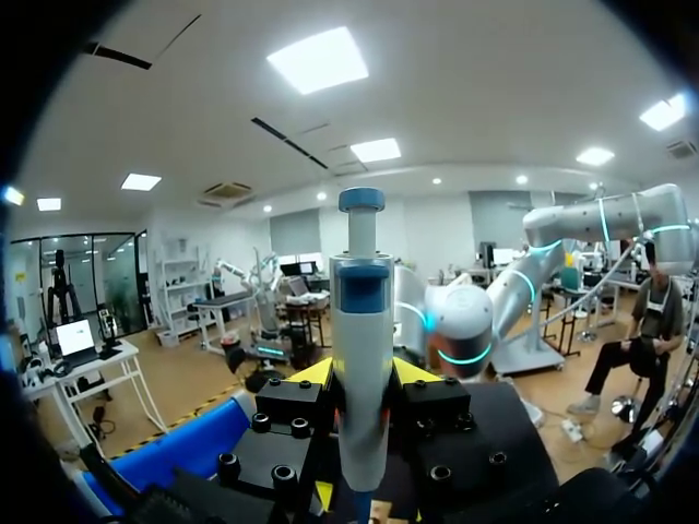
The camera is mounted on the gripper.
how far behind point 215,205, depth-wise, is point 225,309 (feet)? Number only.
2.4
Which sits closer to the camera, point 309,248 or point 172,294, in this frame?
point 172,294
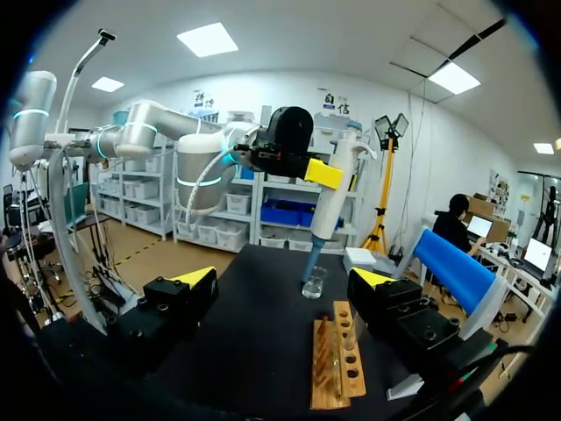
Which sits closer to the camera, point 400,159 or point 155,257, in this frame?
point 155,257
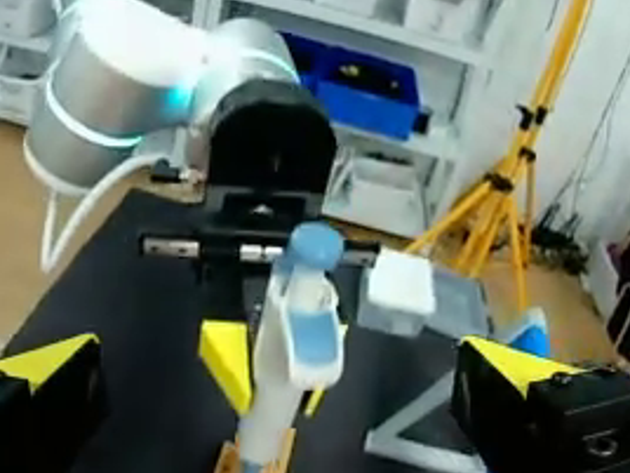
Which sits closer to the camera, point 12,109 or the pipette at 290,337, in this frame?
pipette at 290,337
